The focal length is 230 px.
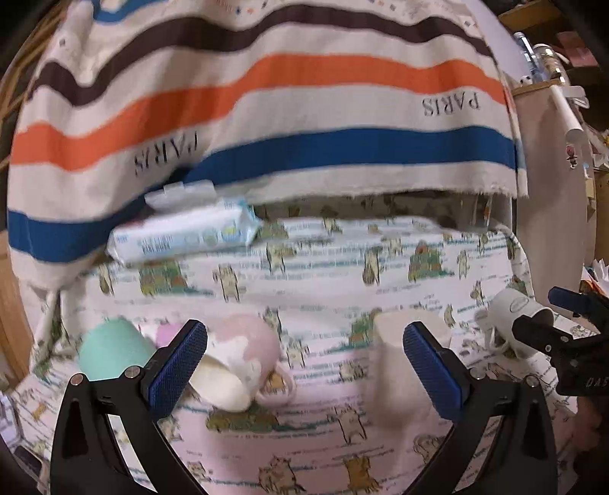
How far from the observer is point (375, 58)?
283 millimetres

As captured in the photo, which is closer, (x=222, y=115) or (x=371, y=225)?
(x=222, y=115)

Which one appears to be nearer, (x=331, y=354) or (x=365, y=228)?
(x=331, y=354)

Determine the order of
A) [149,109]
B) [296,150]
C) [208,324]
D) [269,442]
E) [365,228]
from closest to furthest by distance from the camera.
[269,442]
[149,109]
[208,324]
[296,150]
[365,228]

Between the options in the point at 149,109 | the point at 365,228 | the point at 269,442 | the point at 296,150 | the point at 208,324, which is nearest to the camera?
the point at 269,442

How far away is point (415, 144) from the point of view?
339 mm

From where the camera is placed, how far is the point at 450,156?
33.1 centimetres

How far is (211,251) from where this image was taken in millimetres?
276

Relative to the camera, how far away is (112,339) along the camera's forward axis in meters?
0.154

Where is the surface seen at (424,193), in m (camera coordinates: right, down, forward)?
(0.295, -0.148, 0.500)

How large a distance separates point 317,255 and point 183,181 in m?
0.238

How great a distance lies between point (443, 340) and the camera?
14.7cm

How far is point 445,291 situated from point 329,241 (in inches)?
8.93

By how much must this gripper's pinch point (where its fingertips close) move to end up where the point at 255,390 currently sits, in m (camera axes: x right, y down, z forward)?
(-0.045, 0.094, 0.062)

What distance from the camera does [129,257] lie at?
0.804 feet

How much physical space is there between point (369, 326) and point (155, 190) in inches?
14.95

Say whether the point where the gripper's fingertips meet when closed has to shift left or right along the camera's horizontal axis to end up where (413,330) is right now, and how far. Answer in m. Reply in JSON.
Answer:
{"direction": "right", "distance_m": 0.052}

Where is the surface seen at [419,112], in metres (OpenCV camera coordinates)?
(0.209, -0.256, 0.327)

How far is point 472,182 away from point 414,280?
0.197 meters

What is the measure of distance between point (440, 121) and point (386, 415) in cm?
45.5

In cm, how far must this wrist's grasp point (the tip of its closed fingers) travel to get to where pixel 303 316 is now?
18.9

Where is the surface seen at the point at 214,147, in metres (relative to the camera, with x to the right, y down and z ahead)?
(-0.131, -0.158, 0.304)

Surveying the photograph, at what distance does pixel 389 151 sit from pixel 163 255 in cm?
36.5

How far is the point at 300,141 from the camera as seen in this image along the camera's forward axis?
33.0cm

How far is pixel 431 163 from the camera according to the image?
35.2 centimetres

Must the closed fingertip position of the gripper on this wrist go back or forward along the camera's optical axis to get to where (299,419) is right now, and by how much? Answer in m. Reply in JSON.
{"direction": "forward", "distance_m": 0.060}

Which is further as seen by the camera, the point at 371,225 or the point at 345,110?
the point at 371,225
